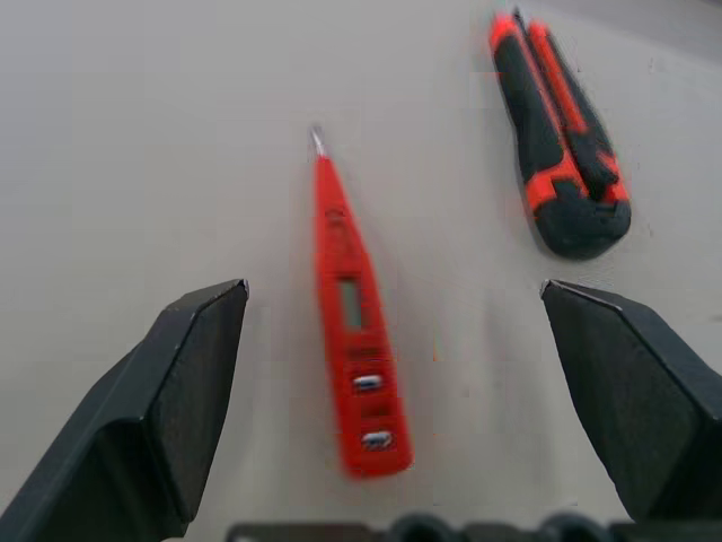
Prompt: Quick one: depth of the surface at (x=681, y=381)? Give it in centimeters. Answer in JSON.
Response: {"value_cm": 6.1}

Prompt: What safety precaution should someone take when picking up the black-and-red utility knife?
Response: Keep fingers clear of the blade.

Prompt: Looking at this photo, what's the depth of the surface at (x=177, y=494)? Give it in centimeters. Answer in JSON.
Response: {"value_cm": 6.4}

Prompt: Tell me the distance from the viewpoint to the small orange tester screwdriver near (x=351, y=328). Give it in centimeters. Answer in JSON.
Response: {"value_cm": 12.4}

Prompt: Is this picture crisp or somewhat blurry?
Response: Somewhat blurry

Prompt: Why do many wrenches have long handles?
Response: A longer handle gives more leverage, so the same push produces more turning force.

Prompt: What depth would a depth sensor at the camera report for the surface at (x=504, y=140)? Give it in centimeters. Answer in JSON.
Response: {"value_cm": 19.9}

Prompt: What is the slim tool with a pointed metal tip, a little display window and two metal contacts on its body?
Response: It is a digital voltage tester, shaped like a screwdriver.

